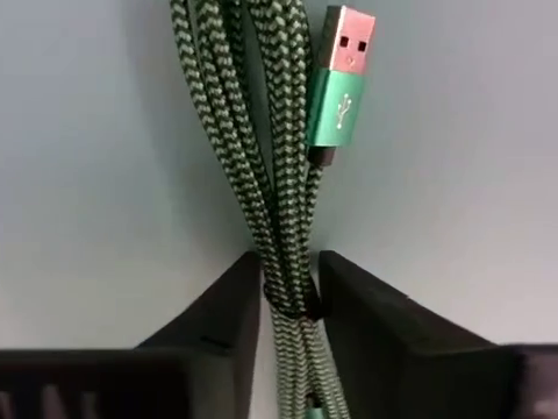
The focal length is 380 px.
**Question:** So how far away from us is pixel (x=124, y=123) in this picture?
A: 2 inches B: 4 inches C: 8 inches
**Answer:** B

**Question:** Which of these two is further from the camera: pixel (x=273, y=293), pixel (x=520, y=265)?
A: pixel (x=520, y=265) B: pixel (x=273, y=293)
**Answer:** A

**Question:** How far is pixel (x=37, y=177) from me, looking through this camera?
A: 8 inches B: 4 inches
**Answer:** B

